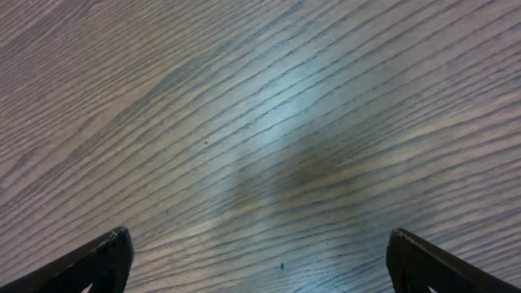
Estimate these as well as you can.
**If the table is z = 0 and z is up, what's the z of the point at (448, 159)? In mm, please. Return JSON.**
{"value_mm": 0}

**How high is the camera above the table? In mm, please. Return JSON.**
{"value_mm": 195}

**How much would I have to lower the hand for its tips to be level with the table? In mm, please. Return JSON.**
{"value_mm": 104}

